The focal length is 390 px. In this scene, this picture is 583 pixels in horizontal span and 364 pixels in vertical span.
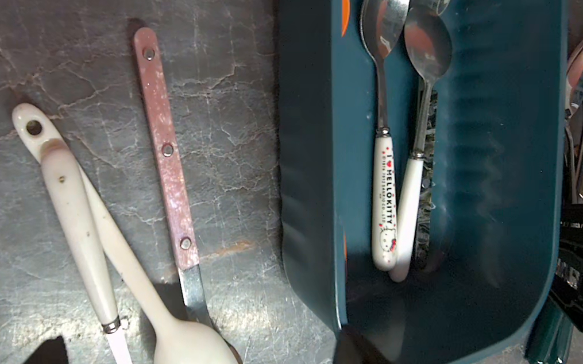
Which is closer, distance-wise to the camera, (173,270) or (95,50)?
(95,50)

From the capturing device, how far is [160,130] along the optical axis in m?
0.181

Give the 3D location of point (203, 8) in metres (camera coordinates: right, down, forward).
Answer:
(-0.047, -0.087, 0.194)

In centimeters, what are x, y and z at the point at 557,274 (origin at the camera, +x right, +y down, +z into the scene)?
(17.6, 5.7, 32.5)

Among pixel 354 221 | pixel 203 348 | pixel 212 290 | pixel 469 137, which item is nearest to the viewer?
pixel 203 348

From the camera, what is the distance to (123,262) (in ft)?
0.587

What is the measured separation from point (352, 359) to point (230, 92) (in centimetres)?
14.9

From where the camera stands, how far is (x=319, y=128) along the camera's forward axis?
0.181 m

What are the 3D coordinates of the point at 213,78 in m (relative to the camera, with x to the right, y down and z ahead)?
(-0.043, -0.053, 0.203)

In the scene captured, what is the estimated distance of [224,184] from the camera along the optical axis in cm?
21.6

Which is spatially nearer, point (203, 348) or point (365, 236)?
point (203, 348)

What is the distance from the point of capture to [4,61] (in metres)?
0.145

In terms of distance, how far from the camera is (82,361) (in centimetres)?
18.5

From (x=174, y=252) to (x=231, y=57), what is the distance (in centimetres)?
10.2

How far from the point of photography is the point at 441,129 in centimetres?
30.1

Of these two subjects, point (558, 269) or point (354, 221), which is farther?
point (558, 269)

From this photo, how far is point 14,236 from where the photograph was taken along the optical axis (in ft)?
0.519

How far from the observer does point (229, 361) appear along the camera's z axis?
8.16 inches

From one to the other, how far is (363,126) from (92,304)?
187mm

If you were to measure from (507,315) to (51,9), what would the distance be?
0.299m

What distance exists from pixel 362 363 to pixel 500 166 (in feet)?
0.764

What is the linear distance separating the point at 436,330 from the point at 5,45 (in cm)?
27.1

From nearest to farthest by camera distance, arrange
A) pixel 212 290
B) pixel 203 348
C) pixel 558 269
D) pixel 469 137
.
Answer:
1. pixel 203 348
2. pixel 212 290
3. pixel 469 137
4. pixel 558 269
